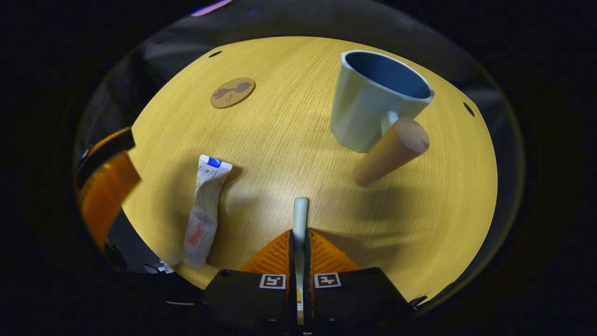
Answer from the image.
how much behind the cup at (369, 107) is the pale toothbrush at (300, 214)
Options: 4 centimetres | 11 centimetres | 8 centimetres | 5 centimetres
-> 5 centimetres
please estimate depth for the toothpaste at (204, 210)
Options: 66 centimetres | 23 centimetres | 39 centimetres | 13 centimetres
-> 13 centimetres
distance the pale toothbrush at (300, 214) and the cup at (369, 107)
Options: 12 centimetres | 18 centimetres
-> 12 centimetres
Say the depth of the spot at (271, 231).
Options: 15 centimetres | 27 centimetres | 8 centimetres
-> 15 centimetres
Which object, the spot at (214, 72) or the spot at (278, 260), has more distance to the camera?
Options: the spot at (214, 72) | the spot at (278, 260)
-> the spot at (214, 72)
